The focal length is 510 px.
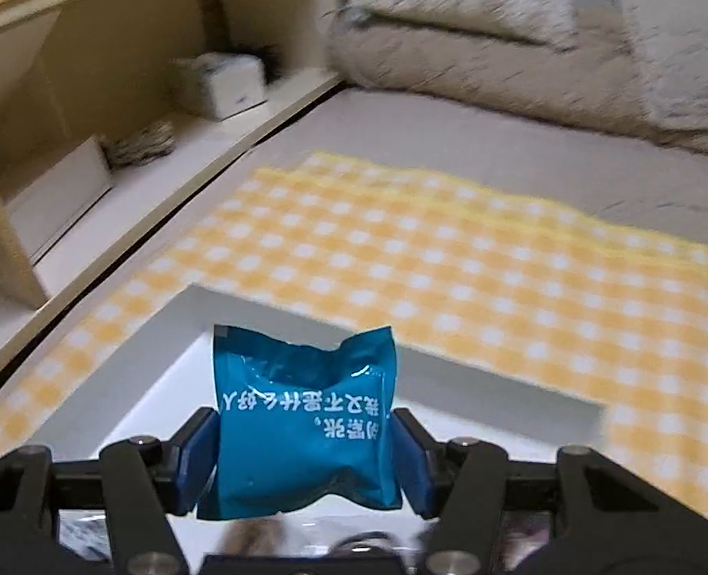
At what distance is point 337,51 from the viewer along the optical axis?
823 mm

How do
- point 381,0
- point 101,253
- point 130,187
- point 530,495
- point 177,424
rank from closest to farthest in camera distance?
point 530,495, point 177,424, point 101,253, point 130,187, point 381,0

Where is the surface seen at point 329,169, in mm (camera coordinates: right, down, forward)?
(-29, -144, 613)

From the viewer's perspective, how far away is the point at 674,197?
54.2cm

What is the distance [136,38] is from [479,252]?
25.33 inches

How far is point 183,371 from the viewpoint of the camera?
37.4 centimetres

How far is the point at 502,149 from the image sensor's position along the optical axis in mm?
652

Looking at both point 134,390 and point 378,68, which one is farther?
point 378,68

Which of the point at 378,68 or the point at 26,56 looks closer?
the point at 26,56

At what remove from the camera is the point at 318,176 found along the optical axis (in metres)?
0.598

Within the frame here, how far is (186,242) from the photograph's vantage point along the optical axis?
506mm

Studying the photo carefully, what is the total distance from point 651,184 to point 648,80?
0.206m

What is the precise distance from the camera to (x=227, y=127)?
0.692 metres

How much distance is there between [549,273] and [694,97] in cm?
45.5

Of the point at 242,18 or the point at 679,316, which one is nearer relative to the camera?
the point at 679,316

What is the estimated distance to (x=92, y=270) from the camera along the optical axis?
459 millimetres

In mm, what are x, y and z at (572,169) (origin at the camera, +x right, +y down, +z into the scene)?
(285, -152, 609)

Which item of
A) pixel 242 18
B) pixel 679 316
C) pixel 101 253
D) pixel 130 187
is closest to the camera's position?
pixel 679 316

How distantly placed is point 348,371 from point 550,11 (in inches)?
31.76

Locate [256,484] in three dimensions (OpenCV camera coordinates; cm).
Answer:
(-2.4, 5.0, 12.1)

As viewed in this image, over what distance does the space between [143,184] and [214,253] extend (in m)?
0.174

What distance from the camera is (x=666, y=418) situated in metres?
0.321

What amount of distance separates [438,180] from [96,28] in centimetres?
54.8
